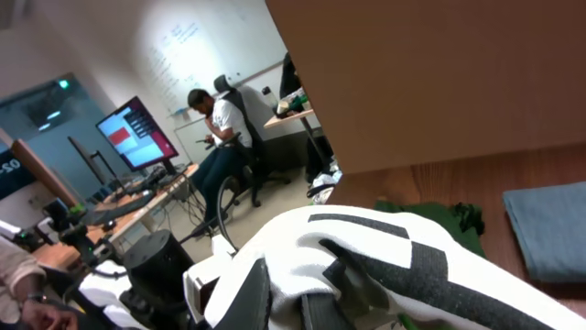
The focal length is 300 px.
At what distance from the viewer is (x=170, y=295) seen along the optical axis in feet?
1.02

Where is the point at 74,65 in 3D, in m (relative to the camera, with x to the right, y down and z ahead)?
(-2.723, -1.245, 3.714)

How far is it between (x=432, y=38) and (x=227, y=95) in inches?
92.55

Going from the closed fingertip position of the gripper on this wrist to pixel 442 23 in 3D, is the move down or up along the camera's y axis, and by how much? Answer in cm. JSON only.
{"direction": "up", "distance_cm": 28.8}

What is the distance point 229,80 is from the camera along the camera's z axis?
111.01 inches

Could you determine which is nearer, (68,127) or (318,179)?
(318,179)

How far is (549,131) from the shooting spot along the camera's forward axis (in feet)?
1.77

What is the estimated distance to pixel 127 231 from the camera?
143.9 centimetres

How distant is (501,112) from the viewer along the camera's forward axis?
0.56 meters

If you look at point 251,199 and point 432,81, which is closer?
point 432,81

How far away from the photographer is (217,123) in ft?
8.61

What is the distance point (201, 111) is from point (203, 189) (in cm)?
74.5

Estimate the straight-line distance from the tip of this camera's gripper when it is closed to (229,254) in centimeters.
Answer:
18.9

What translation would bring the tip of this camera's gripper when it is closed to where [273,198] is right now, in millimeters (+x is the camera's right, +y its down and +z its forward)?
(-149, 270, 2555)

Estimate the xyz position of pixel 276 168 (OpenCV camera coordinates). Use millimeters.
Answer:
(-146, 42, 3089)

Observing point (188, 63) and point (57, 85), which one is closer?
point (188, 63)

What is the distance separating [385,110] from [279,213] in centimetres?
181.7

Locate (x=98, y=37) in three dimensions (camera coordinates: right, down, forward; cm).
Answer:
(-213.1, -141.1, 326.8)

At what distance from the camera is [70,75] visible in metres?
3.74

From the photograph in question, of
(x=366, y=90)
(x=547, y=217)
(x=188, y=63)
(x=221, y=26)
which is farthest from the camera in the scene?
(x=188, y=63)

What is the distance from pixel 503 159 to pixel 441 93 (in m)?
0.18

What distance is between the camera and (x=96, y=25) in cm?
317.9

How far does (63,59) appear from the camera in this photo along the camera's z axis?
370.5cm

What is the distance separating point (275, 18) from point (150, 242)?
561mm

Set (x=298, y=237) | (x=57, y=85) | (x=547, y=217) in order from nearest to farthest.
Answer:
1. (x=298, y=237)
2. (x=547, y=217)
3. (x=57, y=85)

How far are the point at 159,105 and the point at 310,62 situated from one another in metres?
3.19

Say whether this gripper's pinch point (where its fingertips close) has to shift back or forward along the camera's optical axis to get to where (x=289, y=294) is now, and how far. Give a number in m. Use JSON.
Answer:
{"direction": "back", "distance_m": 0.022}
